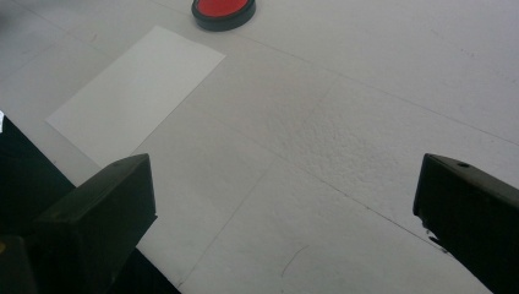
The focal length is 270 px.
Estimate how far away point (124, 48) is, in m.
0.283
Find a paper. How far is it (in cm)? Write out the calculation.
Location: (115, 110)
Opposite edges: (77, 147), (185, 39)
Size in pixels = √((185 − 77)² + (147 − 39)²) = 153 px
Real size ≈ 14.6 cm
Distance from the camera = focal length × real size ÷ size in pixels = 270 × 14.6 ÷ 153 = 25.8 cm
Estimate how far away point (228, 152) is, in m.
0.203
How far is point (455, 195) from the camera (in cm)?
7.4
